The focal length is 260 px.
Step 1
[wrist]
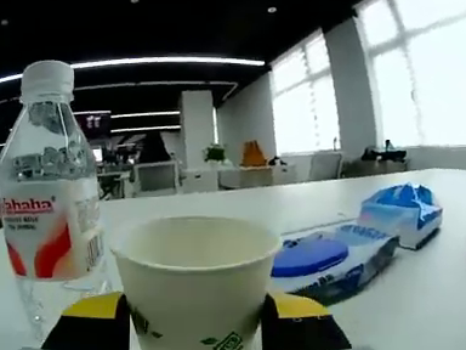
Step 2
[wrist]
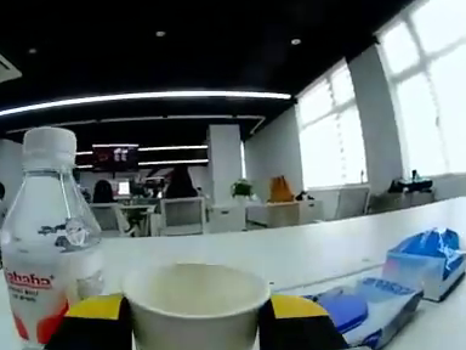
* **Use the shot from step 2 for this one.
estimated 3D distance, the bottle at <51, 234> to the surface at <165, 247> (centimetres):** 65.0
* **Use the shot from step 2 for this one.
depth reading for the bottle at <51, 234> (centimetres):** 9.5
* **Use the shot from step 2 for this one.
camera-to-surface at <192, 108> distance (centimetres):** 483.7
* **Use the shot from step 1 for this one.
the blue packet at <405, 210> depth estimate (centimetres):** 27.8
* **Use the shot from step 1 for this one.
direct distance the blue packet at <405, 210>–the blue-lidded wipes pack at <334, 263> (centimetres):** 14.5
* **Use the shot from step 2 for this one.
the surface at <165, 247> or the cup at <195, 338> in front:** cup at <195, 338>
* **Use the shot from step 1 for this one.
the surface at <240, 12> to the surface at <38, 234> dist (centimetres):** 373.2
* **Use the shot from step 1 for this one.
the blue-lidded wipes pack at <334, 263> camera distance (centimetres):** 22.0
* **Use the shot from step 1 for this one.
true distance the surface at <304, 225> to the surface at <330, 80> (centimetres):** 335.5
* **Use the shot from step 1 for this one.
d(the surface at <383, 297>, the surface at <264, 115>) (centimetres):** 506.2
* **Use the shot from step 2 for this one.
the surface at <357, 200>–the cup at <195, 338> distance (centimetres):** 262.6
